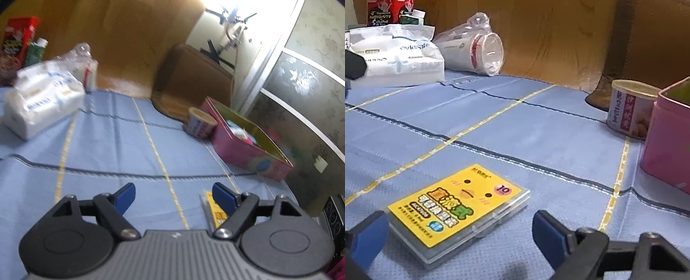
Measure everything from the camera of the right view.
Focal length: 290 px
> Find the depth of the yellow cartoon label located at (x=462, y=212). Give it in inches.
About 6.8 in.
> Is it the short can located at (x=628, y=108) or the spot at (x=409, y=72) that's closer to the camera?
That's the short can located at (x=628, y=108).
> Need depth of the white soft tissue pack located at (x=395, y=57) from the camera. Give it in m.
Close to 0.426 m.
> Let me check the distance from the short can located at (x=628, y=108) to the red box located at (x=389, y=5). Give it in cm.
About 54.1 cm, straight-line.
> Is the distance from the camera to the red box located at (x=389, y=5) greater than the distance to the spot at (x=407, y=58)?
Yes.
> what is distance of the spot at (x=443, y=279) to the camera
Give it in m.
It's 0.137 m away.
